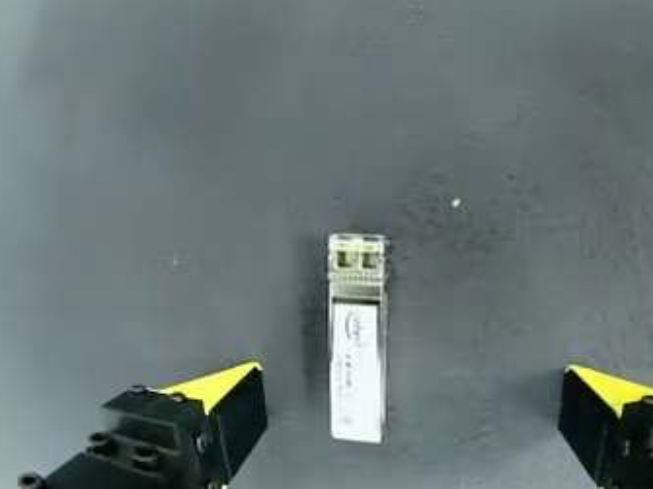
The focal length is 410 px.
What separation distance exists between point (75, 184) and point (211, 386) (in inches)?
3.59

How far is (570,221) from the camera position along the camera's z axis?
3.49 inches

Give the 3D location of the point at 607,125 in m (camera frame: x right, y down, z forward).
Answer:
(0.071, -0.031, 0.085)

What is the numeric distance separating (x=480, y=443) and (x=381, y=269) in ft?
0.179

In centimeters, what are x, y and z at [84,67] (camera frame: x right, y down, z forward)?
(-9.8, -6.4, 12.8)

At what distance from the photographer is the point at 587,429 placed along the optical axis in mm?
75

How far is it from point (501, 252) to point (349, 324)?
0.041m

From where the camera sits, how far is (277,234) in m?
0.106

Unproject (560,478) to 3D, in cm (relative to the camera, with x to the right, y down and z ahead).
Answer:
(6.2, 6.9, 8.9)

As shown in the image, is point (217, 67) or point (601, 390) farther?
point (217, 67)

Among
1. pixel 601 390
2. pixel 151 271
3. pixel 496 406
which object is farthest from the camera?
pixel 151 271

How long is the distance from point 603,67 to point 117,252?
0.505ft

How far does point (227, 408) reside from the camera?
85mm

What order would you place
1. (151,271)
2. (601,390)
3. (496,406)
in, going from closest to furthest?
(601,390), (496,406), (151,271)

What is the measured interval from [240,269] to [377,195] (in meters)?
0.041

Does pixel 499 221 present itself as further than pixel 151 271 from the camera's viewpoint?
No

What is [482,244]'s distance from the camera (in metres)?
0.094

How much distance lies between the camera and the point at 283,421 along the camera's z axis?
0.352 feet

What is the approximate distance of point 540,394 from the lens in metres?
0.091

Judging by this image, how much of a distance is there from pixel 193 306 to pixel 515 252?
88 millimetres

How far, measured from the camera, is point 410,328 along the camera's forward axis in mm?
100

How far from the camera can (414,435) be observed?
0.326ft

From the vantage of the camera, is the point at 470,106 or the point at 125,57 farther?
the point at 125,57
